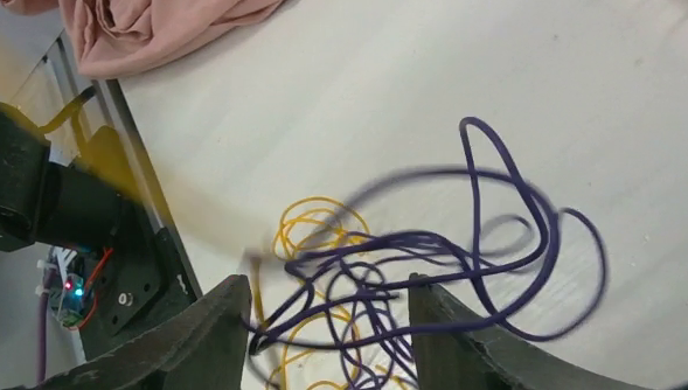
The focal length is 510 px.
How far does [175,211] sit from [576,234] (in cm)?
28.7

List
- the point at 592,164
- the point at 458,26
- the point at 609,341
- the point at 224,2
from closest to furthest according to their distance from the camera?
the point at 609,341 → the point at 592,164 → the point at 458,26 → the point at 224,2

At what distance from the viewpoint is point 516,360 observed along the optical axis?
82 mm

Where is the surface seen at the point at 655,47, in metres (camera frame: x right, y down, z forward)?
(0.146, -0.069, 0.243)

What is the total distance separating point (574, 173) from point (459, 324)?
0.171 meters

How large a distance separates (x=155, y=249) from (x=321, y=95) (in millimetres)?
171

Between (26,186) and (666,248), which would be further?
(26,186)

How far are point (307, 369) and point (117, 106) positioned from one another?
33.2 cm

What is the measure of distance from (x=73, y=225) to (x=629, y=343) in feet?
1.186

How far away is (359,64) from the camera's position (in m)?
0.339

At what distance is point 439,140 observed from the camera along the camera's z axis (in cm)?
28.8

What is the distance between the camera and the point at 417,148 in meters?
0.294

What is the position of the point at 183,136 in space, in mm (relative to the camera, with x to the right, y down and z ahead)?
(-132, -48, 416)

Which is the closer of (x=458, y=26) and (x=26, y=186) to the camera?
(x=458, y=26)

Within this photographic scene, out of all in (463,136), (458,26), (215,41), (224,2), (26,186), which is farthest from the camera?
(215,41)

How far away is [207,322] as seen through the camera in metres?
0.101

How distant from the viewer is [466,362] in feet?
0.285

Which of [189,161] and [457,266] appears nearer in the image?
[457,266]

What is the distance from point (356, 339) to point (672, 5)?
0.226 meters

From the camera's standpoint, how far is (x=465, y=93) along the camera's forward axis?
289 mm

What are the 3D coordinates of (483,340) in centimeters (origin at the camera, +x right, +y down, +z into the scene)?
(2.6, 2.7, 9.2)

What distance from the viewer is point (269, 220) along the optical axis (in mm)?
338

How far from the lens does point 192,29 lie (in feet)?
1.311
